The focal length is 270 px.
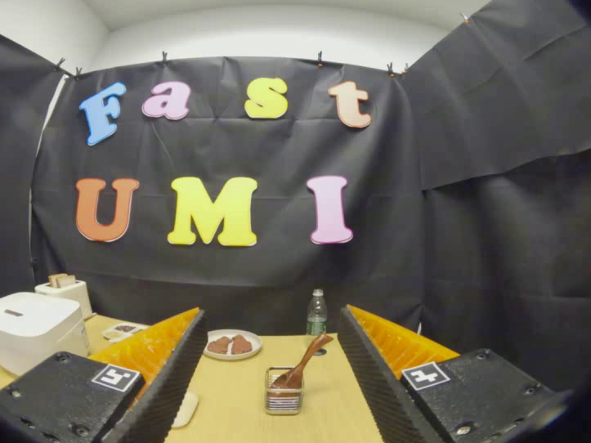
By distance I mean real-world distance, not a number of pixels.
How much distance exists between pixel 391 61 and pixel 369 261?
4.415 feet

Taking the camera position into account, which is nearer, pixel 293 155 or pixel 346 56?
pixel 293 155

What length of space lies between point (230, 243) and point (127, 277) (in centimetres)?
47.4

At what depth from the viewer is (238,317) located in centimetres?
95.6

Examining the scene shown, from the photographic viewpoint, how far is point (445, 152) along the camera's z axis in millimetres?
923

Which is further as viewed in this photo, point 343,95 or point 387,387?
point 343,95

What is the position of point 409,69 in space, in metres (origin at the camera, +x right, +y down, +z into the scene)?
(0.650, -0.912, 1.077)

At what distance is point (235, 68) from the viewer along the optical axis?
1075 mm

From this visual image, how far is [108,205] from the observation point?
0.883 m

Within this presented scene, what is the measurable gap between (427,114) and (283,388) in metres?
1.274

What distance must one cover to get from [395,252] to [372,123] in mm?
679

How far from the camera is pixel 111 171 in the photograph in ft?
2.918

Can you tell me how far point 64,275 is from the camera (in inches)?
26.62

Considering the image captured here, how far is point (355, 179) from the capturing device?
3.444 ft

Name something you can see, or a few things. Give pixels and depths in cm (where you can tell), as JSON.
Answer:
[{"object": "pale wooden table", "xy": [244, 434]}, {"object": "white rice cooker", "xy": [26, 328]}, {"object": "white toaster", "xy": [64, 293], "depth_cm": 59.2}, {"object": "clear plastic bottle", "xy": [317, 313]}, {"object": "small wire-mesh chopstick holder", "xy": [282, 399]}]

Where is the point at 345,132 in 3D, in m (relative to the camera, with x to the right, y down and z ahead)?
(0.236, -0.458, 1.109)

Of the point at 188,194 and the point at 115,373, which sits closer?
the point at 115,373

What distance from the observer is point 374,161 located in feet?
3.512
